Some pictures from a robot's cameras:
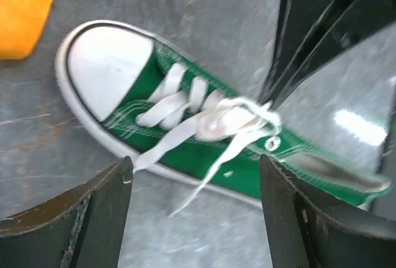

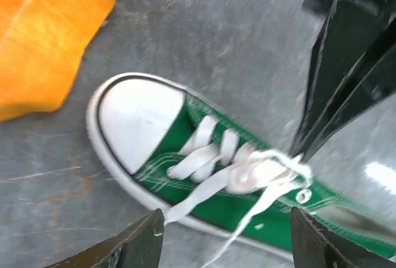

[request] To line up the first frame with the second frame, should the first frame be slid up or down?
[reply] Down.
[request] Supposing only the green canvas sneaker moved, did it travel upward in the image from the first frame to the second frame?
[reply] No.
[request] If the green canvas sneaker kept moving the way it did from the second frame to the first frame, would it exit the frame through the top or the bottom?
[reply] The top.
